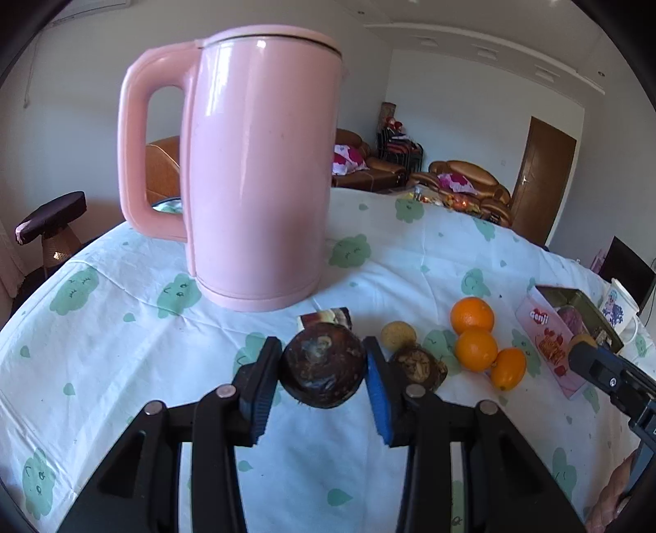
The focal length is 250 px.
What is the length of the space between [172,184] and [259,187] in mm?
1044

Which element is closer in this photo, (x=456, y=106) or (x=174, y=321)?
(x=174, y=321)

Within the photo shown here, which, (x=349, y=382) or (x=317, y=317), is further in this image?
(x=317, y=317)

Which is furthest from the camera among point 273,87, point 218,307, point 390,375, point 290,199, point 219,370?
point 218,307

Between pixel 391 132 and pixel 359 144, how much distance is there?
814mm

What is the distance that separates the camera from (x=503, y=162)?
9.584 feet

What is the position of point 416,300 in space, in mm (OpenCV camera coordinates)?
(101, 21, 251)

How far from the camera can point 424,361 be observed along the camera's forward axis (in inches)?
6.24

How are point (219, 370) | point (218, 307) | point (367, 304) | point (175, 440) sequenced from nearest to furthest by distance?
point (175, 440) < point (219, 370) < point (218, 307) < point (367, 304)

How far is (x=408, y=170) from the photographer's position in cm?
348.4

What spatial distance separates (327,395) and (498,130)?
4599 millimetres

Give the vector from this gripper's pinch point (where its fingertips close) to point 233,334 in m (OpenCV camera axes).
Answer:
(-0.070, 0.009, 0.059)

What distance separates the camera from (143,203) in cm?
16.1

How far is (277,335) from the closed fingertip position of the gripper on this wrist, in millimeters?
75

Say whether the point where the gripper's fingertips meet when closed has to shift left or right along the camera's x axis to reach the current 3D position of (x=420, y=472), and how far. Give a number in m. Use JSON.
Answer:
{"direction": "right", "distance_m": 0.025}

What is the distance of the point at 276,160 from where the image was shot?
16.0cm

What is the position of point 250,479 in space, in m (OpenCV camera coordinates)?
(-0.039, 0.110, 0.102)

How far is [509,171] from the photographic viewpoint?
2919 millimetres

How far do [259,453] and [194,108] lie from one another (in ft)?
0.746

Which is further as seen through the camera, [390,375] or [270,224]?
[270,224]

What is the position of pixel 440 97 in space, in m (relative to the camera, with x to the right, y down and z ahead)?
(2.021, -3.103, 3.046)

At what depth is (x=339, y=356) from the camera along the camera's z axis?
10.3cm

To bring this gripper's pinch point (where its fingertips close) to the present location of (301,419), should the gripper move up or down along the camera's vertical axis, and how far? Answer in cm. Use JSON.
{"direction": "down", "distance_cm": 5.2}

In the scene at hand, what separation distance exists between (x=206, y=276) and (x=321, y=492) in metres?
0.188

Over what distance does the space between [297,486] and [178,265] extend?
0.240 metres

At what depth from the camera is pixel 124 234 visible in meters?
0.239

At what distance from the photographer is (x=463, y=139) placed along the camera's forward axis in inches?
124.52
